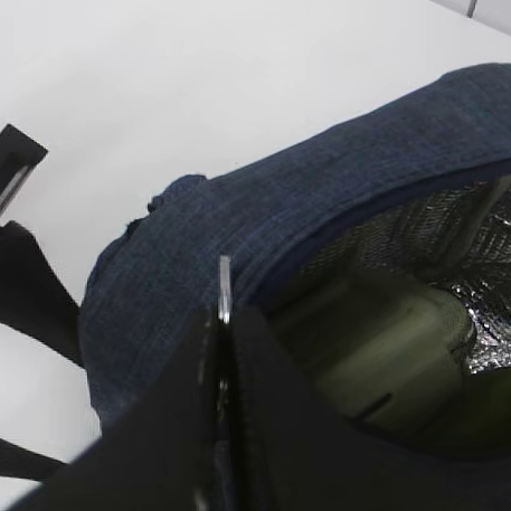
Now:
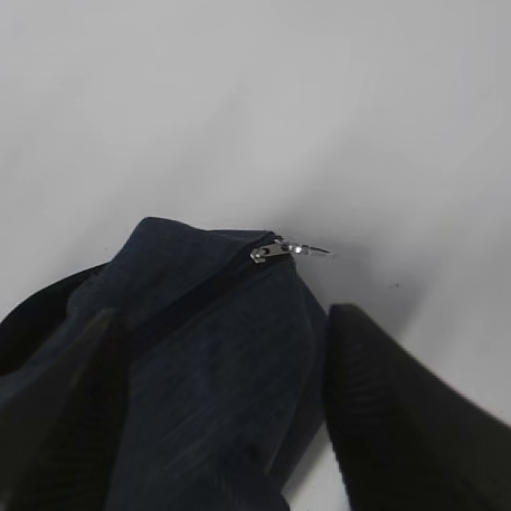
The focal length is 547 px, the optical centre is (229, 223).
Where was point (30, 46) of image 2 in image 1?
[149, 54]
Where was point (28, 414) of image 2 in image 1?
on the gripper
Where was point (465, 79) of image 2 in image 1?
out of view
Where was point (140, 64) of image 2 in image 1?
[271, 92]
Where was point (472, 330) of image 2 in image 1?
out of view
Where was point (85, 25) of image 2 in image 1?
[213, 48]
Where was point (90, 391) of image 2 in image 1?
on the gripper
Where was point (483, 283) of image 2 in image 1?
out of view
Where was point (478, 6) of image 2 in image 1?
out of view
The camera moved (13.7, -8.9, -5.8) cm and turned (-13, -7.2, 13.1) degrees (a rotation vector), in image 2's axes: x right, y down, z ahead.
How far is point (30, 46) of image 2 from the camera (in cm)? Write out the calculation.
Match in image 1: (149, 54)
Lens distortion: small
Corrected for the turn = (149, 54) rotated by (13, 7.2, -13.1) degrees = (159, -72)
Disparity in x = 159 - 30 = 129 px
Pixels from centre = 159 - 229 = -70 px
Depth = (focal length × move right - pixels from centre × move ahead) / disparity = (547 × 13.7 - (-70) × (-5.8)) / 129 = (7493.9 - 406) / 129 = 7087.9 / 129 = 54.9 cm
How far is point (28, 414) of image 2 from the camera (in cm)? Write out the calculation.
Match in image 1: it moves with the camera, so can't triangulate
Depth ≈ 7.7 cm
